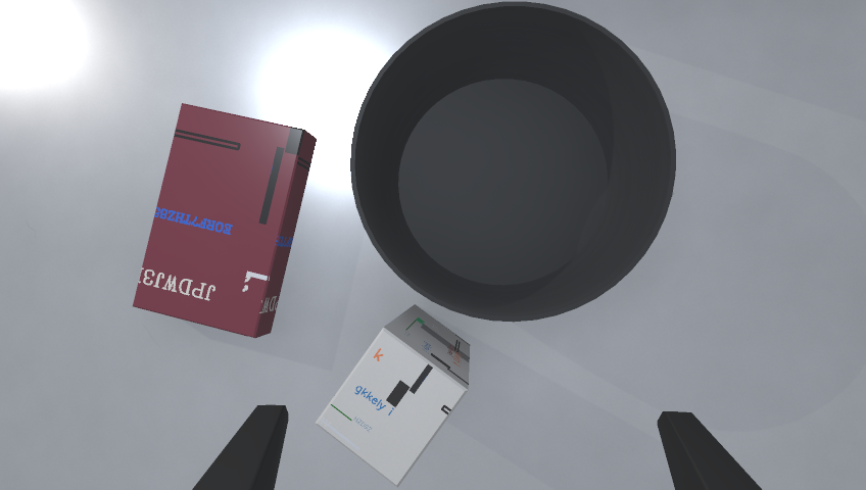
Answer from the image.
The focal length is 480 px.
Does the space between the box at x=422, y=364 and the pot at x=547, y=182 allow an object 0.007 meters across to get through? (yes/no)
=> Yes.
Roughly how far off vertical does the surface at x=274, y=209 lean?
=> Approximately 90 deg.
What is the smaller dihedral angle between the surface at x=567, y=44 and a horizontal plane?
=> Approximately 83 deg.
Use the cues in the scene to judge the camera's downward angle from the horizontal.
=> Approximately 85 deg.
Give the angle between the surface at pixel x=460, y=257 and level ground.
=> Approximately 0 deg.
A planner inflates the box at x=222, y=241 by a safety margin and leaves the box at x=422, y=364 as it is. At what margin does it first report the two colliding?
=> Approximately 0.054 meters.
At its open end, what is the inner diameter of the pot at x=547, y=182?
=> Approximately 0.121 meters.
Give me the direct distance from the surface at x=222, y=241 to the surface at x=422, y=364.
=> Approximately 0.129 meters.
